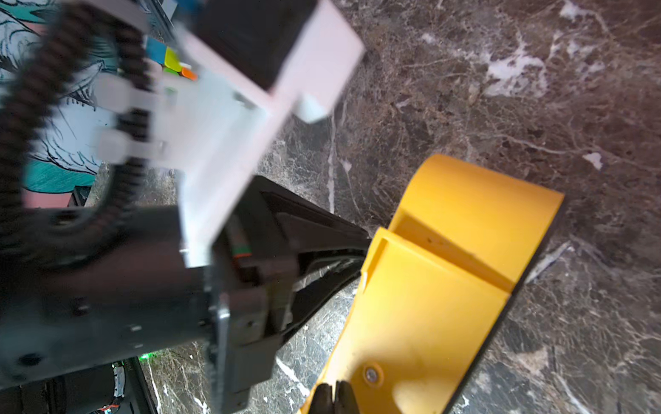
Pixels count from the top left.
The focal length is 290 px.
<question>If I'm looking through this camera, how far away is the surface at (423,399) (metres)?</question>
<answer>0.081 m.</answer>
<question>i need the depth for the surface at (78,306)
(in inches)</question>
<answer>3.4 in.</answer>
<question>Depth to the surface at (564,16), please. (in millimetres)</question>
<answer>161 mm.</answer>
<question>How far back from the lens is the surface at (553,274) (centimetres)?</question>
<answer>15.0 cm.</answer>
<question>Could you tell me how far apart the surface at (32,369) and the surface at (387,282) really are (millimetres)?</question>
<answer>113 mm.</answer>
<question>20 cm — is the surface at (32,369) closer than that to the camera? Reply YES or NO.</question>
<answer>YES.</answer>
